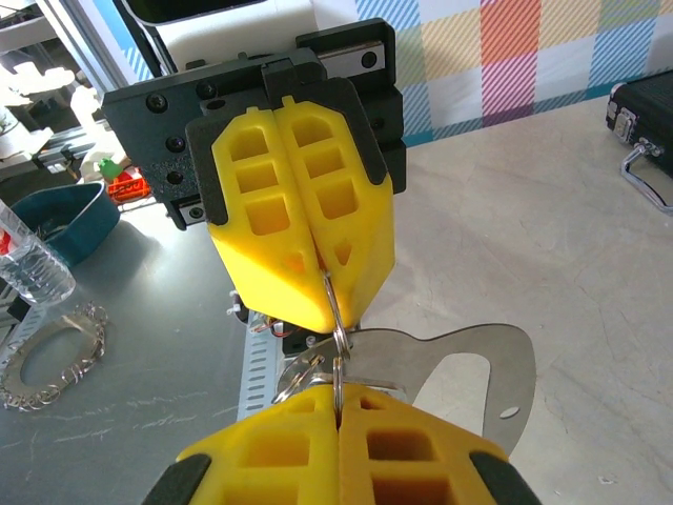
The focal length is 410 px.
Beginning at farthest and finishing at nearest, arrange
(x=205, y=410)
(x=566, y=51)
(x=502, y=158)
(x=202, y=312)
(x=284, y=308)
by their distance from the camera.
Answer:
(x=566, y=51) > (x=502, y=158) > (x=202, y=312) > (x=205, y=410) > (x=284, y=308)

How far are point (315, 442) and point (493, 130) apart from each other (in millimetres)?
676

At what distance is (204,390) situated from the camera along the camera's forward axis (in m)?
0.45

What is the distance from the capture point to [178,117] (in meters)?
0.14

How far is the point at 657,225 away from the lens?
0.44 meters

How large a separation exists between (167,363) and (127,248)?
281 mm

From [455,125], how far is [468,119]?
23mm

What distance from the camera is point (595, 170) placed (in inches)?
20.76

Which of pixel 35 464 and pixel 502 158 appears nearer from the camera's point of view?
pixel 35 464

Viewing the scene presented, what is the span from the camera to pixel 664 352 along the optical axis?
35.0cm

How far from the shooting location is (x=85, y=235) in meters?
0.66

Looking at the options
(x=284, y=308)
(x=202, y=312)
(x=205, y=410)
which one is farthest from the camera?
(x=202, y=312)

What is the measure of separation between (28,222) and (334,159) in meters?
0.89

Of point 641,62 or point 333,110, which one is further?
point 641,62

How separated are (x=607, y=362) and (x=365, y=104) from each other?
34.0 centimetres

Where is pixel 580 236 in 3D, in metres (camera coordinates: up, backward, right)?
(0.020, -0.460, 0.280)

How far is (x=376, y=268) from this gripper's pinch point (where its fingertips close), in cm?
3.6

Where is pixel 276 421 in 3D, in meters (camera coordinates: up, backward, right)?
(-0.030, -0.074, -0.010)

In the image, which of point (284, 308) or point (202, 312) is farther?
point (202, 312)

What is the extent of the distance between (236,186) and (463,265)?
0.41 meters

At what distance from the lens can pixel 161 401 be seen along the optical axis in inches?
17.70

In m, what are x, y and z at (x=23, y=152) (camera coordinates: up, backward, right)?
(0.264, -1.059, -0.797)

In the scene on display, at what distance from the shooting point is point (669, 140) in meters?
0.46

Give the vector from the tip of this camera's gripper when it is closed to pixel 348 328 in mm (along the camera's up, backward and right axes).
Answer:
(16, -10, 3)

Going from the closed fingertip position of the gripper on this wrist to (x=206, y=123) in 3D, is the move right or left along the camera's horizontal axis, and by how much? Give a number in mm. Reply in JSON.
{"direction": "left", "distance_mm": 38}

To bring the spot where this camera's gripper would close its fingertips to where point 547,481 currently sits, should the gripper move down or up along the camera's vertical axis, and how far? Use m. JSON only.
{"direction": "down", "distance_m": 0.136}

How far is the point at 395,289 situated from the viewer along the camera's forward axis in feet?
1.56
